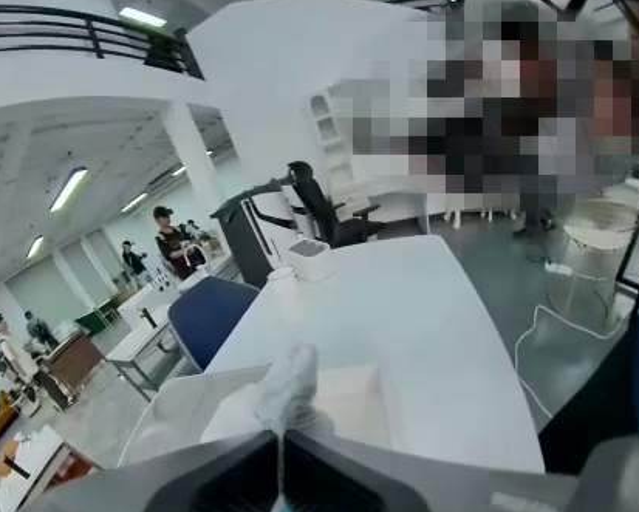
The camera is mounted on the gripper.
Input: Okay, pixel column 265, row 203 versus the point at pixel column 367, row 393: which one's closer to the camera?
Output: The point at pixel column 367, row 393
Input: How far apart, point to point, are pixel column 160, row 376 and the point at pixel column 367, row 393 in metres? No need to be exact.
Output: 1.7 m
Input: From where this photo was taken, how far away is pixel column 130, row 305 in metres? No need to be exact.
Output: 3.1 m
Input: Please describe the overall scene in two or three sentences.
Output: A gripper is over a table in a large, bright indoor space with a grey floor and ceiling lights. Chairs stand near the table, and several people are among other tables and work areas in the background. Part of the upper right of the image is pixelated.
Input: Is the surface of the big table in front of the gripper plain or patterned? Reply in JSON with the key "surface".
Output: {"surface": "plain"}
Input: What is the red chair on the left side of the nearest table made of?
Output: That chair is blue, not red; its material isn't clear.
